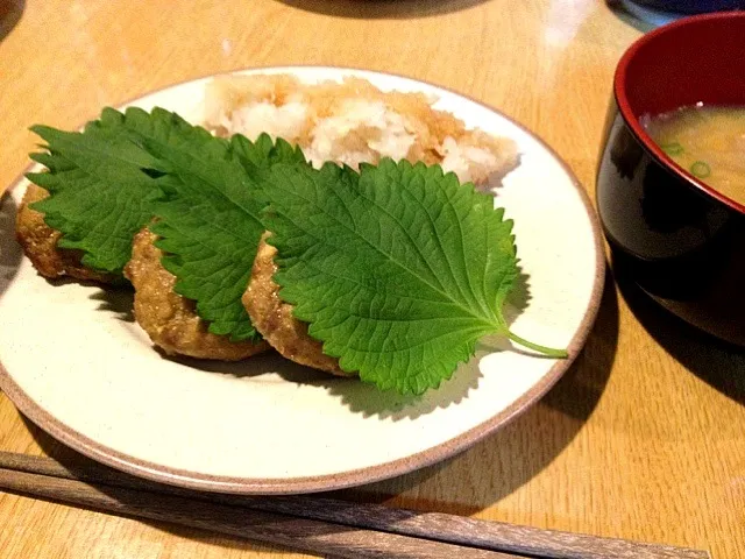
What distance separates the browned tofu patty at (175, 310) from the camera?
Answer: 0.360 meters
